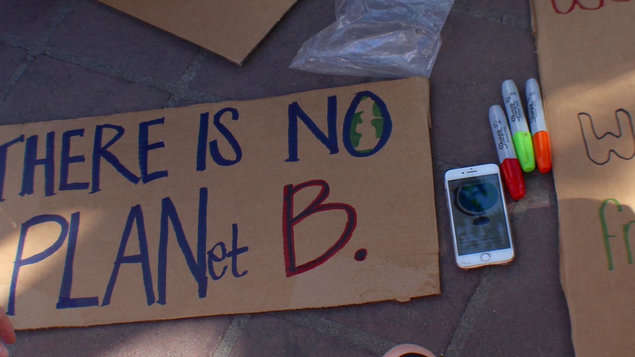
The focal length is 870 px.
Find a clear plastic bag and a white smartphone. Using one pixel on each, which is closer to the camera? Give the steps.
Clear plastic bag: pixel (380, 30), depth ≈ 121.7 cm
White smartphone: pixel (478, 216), depth ≈ 106.6 cm
Compare the depths: 106.6 < 121.7
Answer: white smartphone
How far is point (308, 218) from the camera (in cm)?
108.5
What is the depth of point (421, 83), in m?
1.154
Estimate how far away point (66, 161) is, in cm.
117.6
